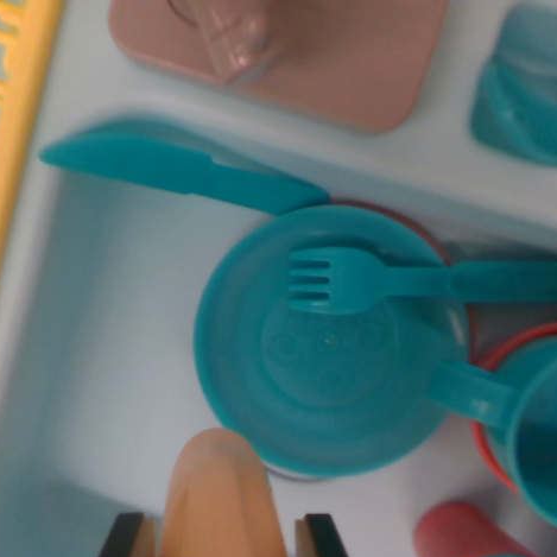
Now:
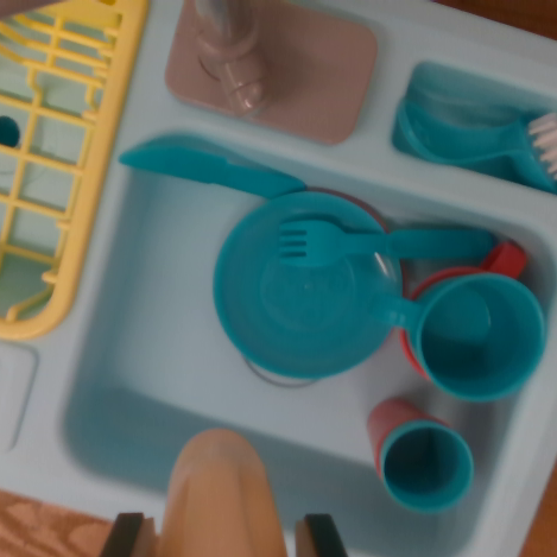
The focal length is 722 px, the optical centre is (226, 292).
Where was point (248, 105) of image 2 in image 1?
[243, 60]
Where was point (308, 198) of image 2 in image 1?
[332, 215]
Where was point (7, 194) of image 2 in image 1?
out of view
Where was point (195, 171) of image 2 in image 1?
[164, 175]
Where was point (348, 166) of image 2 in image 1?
[401, 168]
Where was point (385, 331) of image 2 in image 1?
[443, 408]
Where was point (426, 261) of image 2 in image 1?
[503, 306]
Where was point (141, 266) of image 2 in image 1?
[92, 310]
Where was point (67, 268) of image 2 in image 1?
out of view
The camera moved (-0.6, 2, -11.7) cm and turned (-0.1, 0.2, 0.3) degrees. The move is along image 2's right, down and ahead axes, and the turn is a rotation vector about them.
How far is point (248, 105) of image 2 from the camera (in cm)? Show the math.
In image 1: (243, 60)
Lens distortion: small
Corrected for the turn = (243, 60) rotated by (0.1, -0.2, -0.3) degrees = (239, 59)
Parallax in y = 59 - 105 = -46 px
Pixels from centre = 59 - 292 = -233 px
Depth = (focal length * move down - pixels from centre * move ahead) / parallax = (722 * 2 - (-233) * (-11.7)) / (-46) = (1444 - 2726.1) / (-46) = -1282.1 / (-46) = 27.9 cm
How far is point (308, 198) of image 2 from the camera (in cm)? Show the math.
In image 1: (332, 215)
Lens distortion: small
Corrected for the turn = (332, 215) rotated by (0.1, -0.2, -0.3) degrees = (329, 213)
Parallax in x = 329 - 308 = 21 px
Pixels from centre = 329 - 226 = 103 px
Depth = (focal length * move right - pixels from centre * move ahead) / parallax = (722 * (-0.6) - 103 * (-11.7)) / 21 = (-433.2 - (-1205.1)) / 21 = 771.9 / 21 = 36.8 cm
